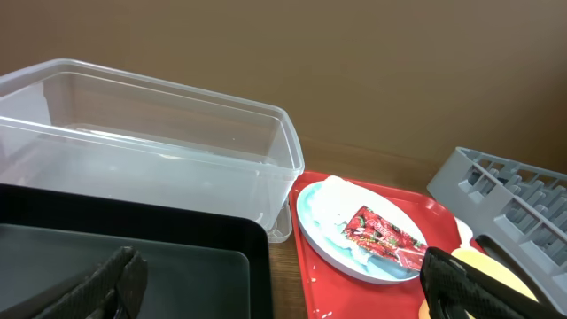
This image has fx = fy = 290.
(1) What depth does the camera see the spot at (150, 70) at? Measure in inches. Just the number.
Solution: 21.2
(2) what is distance of the spot at (477, 60) to the camera
Measure in inches. Just the number.
Solution: 24.6
(3) If you stretched a string from the spot at (425, 230) straight to the spot at (378, 113), how long would it be? Measure in inches. Just the number.
Solution: 11.8
(4) How much farther from the viewer is the spot at (378, 113) than the spot at (90, 113)? Measure in inches. Just the number.
Solution: 9.6
